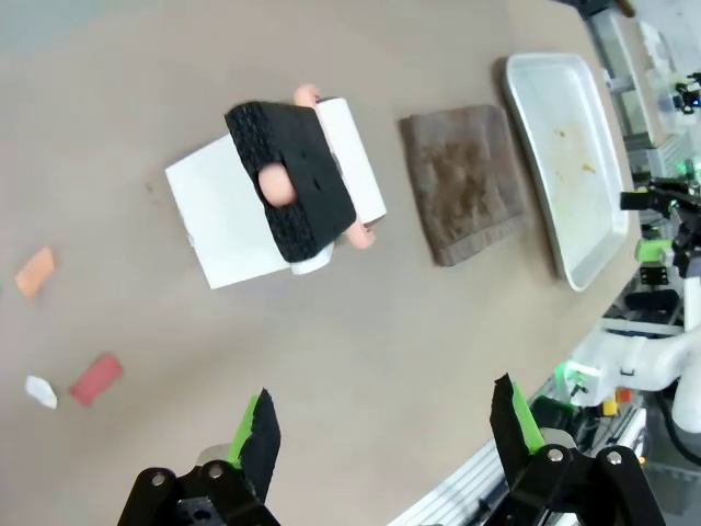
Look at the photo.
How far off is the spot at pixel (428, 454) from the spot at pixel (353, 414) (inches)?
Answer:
They're about 5 in apart.
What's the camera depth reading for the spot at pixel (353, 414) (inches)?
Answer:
It's 15 in away.
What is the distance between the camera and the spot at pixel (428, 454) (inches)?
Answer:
The spot at pixel (428, 454) sits about 17 in away.
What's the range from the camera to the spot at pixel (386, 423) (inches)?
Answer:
It's about 16 in away.
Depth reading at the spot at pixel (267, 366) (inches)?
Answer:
13 in from the camera.
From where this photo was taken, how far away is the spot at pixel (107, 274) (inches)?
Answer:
Maybe 10 in.
